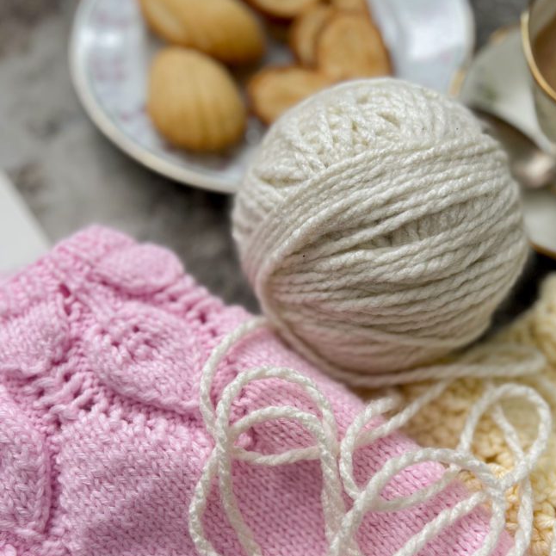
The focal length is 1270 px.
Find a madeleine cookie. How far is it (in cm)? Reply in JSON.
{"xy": [200, 19], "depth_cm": 55.9}
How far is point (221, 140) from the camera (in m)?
0.549
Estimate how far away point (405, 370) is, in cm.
46.7
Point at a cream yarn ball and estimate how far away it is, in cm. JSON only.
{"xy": [379, 229], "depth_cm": 42.1}
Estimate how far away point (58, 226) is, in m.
0.565
